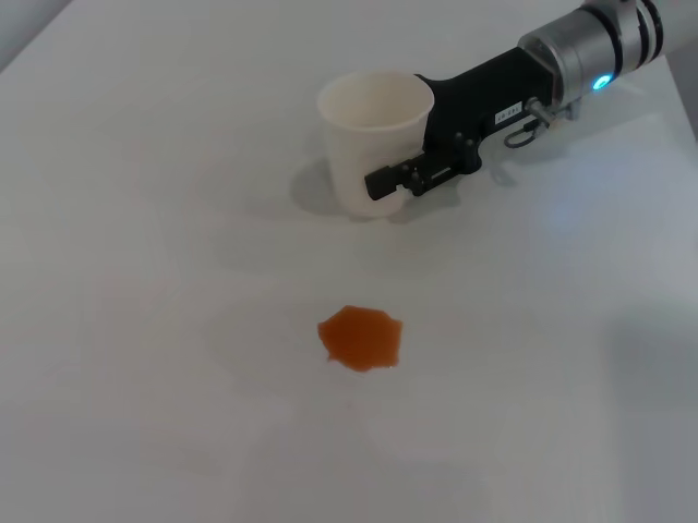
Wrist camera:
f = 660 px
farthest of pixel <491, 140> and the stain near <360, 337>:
Pixel <491, 140>.
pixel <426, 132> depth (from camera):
16.4 inches.
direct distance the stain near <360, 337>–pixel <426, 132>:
5.3 inches.
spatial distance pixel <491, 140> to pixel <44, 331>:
13.9 inches.
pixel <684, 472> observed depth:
13.2 inches.
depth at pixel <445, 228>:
18.0 inches.
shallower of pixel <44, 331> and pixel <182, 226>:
Pixel <44, 331>.
